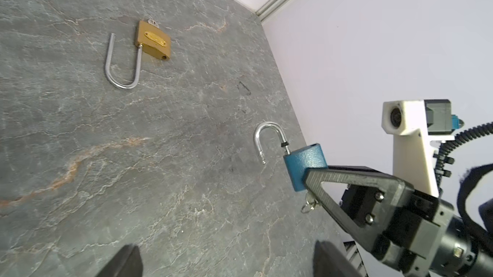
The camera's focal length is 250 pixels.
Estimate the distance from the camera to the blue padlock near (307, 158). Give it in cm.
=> About 23.7 cm
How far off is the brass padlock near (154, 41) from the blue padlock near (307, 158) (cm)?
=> About 28.5 cm
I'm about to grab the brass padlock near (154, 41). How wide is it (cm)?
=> About 5.6 cm
